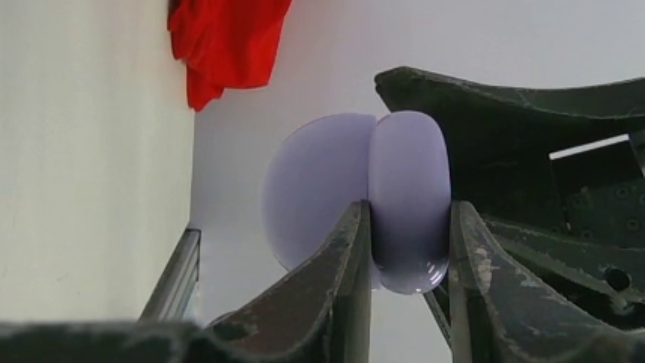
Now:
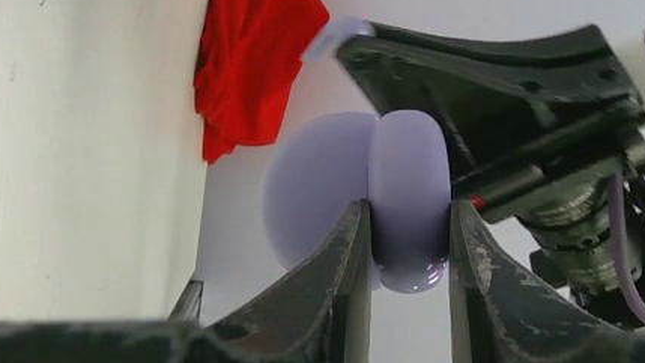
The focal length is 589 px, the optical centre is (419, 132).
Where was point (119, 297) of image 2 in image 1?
[92, 277]
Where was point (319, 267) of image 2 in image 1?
on the gripper
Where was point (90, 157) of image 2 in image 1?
[26, 137]
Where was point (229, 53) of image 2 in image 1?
out of view
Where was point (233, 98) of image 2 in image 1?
[217, 39]
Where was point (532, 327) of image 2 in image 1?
on the gripper
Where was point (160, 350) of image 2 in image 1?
on the gripper
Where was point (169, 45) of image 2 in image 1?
out of view
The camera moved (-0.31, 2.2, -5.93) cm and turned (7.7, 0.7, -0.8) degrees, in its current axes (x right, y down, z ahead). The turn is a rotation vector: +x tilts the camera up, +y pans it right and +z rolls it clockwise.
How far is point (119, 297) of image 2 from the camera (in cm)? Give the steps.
Match in image 1: (92, 277)
Lens distortion: small
With the camera's turn undone = (92, 277) rotated by (-7.7, -0.7, 0.8) degrees = (65, 361)
Parallax in y = 361 - 297 = 64 px
Pixels from centre = 361 - 132 = 229 px
Depth = (focal length · move down - pixels from centre · move ahead) / parallax = (589 · 2.2 - 229 · (-5.93)) / 64 = (1295.8 - (-1357.97)) / 64 = 2653.77 / 64 = 41.5 cm
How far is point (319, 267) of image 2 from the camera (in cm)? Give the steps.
Match in image 1: it moves with the camera, so can't triangulate
Depth by eye ≈ 9.9 cm
